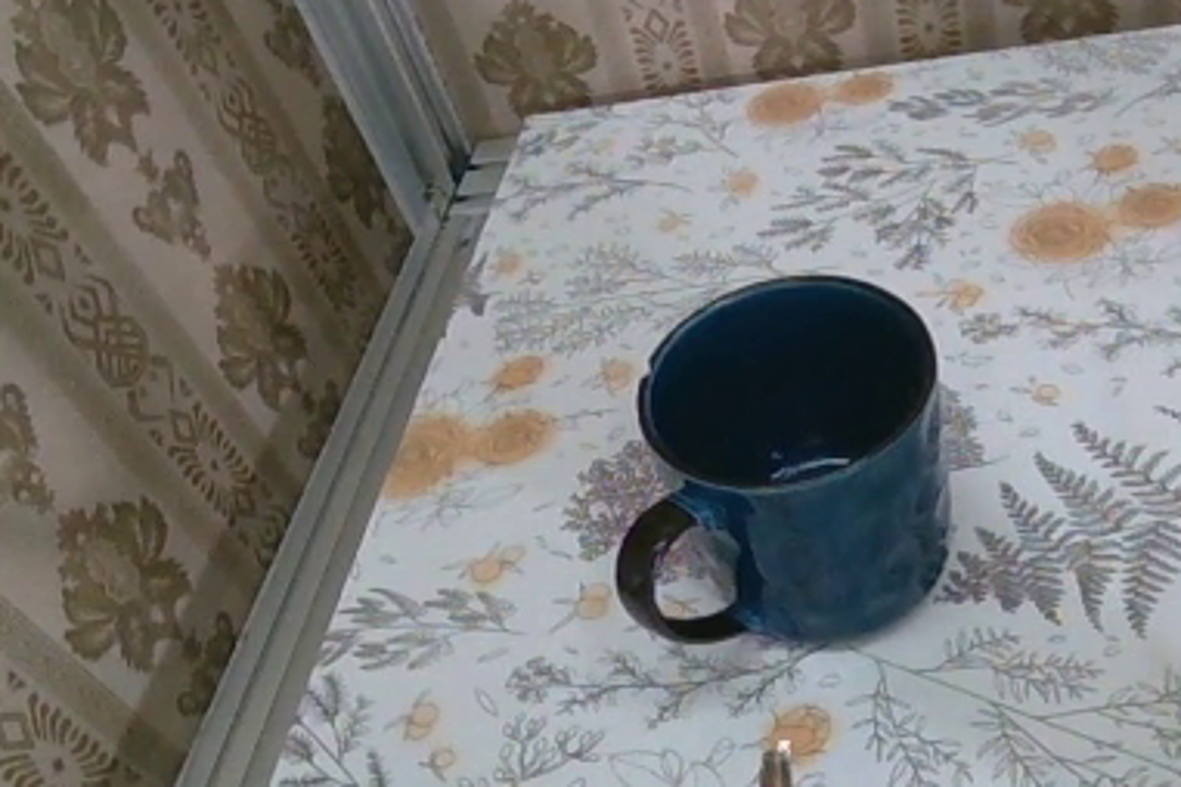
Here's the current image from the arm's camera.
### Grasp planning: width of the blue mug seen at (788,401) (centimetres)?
8 centimetres wide.

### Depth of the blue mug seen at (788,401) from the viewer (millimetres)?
Depth: 402 millimetres.

